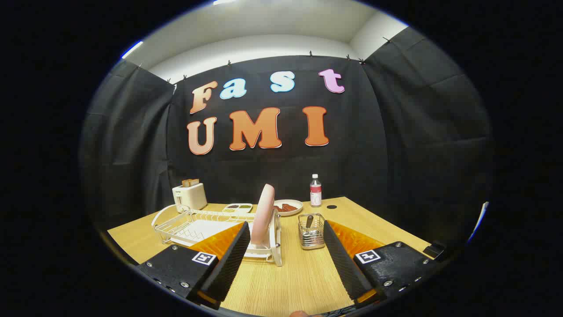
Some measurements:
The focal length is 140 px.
depth of the small divided dish at column 237, row 207 ... 28.2 inches
real distance the white toaster at column 190, row 196 to the small divided dish at column 237, row 207 ... 10.4 inches
farther one between the white toaster at column 190, row 196 and pixel column 234, row 189 ... pixel column 234, row 189
3D dist pixel column 372, row 137 to pixel column 325, row 261 ... 36.1 inches
pixel column 350, row 92 depth value ... 34.3 inches
pixel column 340, row 161 camera distance ... 34.8 inches
